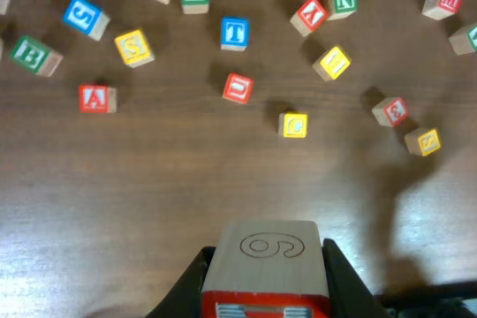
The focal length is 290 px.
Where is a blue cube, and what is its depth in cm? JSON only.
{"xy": [235, 32], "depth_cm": 34.1}
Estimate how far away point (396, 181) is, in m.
0.449
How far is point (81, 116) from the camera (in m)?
0.356
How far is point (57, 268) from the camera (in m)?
0.386
